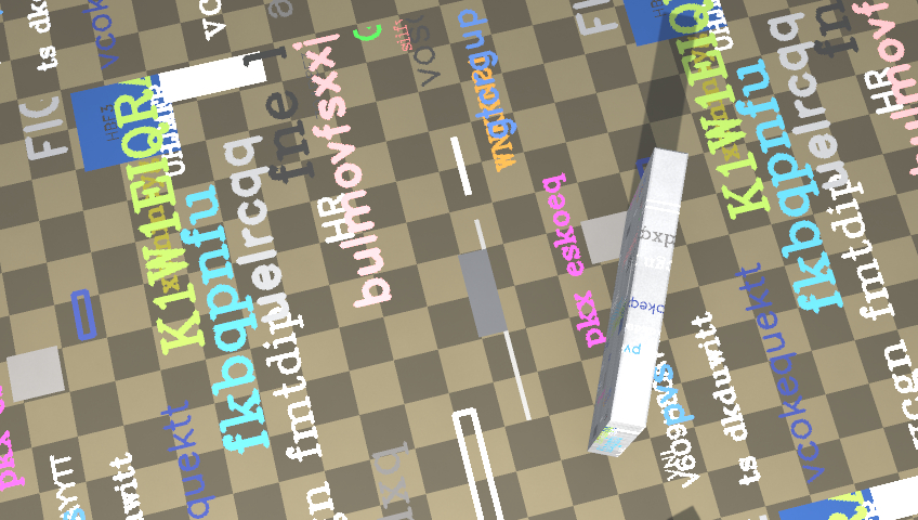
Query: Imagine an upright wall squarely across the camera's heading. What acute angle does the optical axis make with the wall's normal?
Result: 75 deg
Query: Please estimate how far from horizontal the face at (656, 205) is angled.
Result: 0 deg
